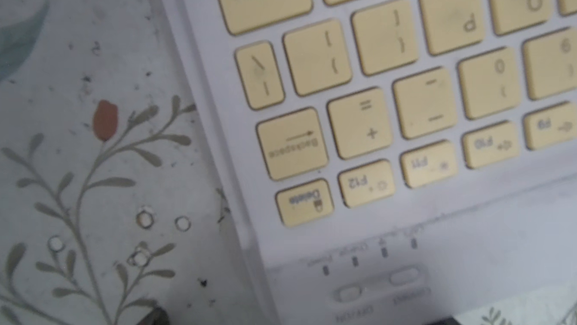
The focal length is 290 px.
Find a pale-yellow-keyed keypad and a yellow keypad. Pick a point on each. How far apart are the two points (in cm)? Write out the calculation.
Pale-yellow-keyed keypad: pixel (489, 80), depth: about 7.7 cm
Yellow keypad: pixel (314, 44), depth: about 7.3 cm
Difference across the image: about 4.8 cm
Depth difference = 7.7 - 7.3 = 0.4 cm
Distance = sqrt(difference across the image^2 + depth difference^2) = sqrt(4.8^2 + 0.4^2) = 4.8 cm
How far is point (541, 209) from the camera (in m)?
0.085
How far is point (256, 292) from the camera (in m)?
0.093
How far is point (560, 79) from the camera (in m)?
0.078
